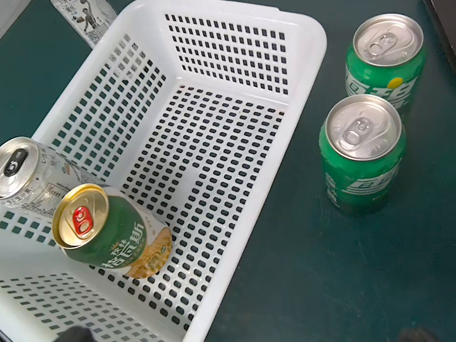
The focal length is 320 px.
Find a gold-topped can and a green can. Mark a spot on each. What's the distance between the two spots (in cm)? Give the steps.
Gold-topped can: at (109, 235), depth ~ 26.5 cm
Green can: at (363, 136), depth ~ 24.7 cm
Gap in the image plane ~ 21.9 cm
Depth gap = 26.5 - 24.7 = 1.8 cm
Straight-line distance = sqrt(gap in the image plane**2 + depth gap**2) = sqrt(21.9**2 + 1.8**2) = 22.0 cm
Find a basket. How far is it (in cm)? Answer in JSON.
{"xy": [175, 112], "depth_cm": 45.2}
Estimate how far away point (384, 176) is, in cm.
25.7
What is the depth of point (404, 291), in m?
0.294
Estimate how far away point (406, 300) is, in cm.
29.1
